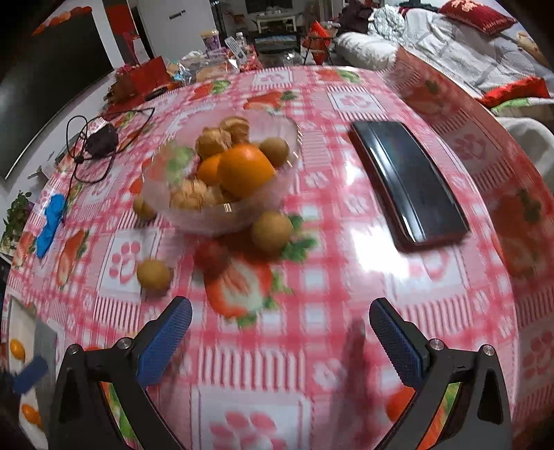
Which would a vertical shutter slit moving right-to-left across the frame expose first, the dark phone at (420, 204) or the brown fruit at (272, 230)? The dark phone.
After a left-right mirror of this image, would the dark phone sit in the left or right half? Left.
